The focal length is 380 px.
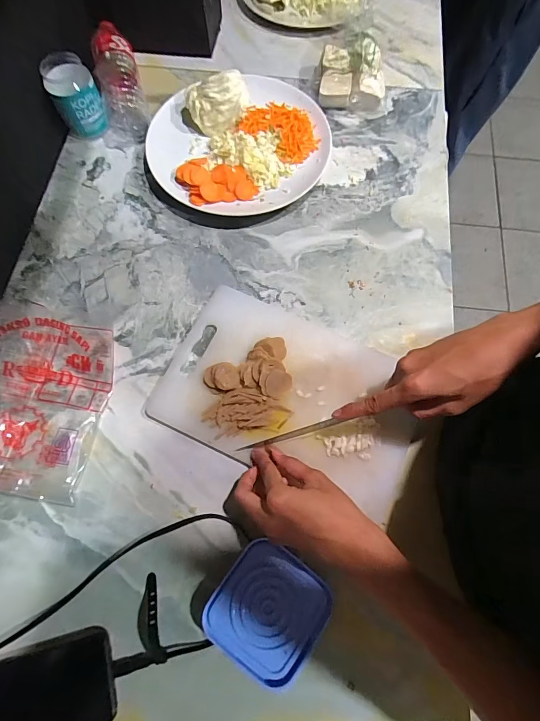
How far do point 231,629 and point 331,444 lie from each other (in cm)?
20.7

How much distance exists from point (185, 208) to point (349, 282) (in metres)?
0.254

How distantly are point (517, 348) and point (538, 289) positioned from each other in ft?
4.590

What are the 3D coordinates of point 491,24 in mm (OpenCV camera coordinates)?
(455, -690, 774)

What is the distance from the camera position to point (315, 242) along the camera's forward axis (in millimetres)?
528

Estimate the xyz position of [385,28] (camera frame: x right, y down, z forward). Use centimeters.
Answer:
(20.3, -58.4, 66.1)

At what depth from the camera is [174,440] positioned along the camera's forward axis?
440 millimetres

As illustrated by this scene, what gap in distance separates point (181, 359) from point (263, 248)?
0.193 meters

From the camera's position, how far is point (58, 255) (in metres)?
0.518

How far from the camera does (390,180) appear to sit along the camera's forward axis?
56.2cm

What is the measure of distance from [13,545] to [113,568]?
0.366ft

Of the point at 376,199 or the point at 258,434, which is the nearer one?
the point at 258,434

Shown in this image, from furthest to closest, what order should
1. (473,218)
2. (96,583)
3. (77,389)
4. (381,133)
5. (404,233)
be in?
(473,218), (381,133), (404,233), (77,389), (96,583)

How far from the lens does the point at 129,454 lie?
43.4 cm

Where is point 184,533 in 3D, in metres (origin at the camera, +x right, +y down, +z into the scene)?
(-0.093, 0.187, 0.407)

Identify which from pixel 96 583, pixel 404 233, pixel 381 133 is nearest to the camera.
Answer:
pixel 96 583

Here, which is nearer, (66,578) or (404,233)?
(66,578)

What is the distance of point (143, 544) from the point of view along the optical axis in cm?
40.3

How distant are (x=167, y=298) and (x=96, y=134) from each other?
29.8 centimetres

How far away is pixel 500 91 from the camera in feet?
2.998

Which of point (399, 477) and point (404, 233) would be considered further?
point (404, 233)

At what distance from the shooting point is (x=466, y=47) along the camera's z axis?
81.2cm

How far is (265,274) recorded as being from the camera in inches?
20.25
